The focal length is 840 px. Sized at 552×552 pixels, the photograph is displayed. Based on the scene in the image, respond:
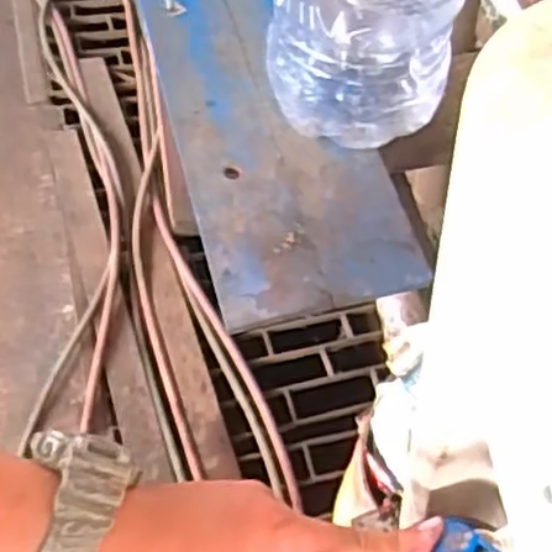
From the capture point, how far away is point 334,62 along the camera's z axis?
990 millimetres

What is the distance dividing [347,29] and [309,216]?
24.7 centimetres

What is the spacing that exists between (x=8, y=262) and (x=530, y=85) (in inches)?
57.35

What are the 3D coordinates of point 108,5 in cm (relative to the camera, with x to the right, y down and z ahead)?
(-38.4, -62.1, 193.2)

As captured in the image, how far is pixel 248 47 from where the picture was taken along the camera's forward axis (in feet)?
3.918

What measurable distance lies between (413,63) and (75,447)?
0.751 metres

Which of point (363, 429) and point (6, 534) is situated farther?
point (363, 429)

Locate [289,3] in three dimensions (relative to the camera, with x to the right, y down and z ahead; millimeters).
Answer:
(15, -305, 926)

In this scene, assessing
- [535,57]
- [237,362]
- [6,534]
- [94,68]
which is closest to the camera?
[535,57]

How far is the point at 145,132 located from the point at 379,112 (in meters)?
0.763

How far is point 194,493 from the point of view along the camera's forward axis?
411mm

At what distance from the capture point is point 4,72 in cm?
178.0

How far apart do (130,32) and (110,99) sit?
19.4cm

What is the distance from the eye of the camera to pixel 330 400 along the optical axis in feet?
4.813

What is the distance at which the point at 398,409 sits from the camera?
1041 mm

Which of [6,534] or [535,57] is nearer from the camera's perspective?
[535,57]

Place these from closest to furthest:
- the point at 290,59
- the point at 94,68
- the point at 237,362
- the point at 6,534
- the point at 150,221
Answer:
the point at 6,534 < the point at 290,59 < the point at 237,362 < the point at 150,221 < the point at 94,68

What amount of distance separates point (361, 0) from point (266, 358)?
2.595 feet

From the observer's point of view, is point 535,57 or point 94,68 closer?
point 535,57

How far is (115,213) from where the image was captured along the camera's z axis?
1.650 metres

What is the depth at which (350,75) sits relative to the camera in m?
1.005

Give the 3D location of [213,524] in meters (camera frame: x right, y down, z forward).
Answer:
(-0.028, 0.112, 0.394)

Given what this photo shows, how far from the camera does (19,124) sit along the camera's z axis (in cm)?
170.5
